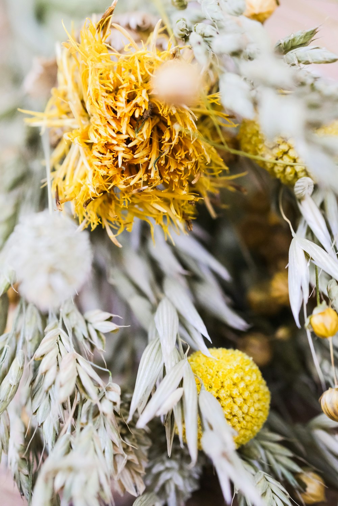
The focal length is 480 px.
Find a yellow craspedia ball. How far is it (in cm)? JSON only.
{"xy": [234, 389], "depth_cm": 11.6}
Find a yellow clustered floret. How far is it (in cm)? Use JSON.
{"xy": [127, 136], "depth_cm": 11.5}
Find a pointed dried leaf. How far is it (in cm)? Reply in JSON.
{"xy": [167, 326], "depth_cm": 12.5}
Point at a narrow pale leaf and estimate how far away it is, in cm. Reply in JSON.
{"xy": [146, 375], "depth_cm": 11.7}
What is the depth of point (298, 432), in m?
0.14
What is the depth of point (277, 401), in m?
0.16
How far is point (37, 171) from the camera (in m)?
0.15
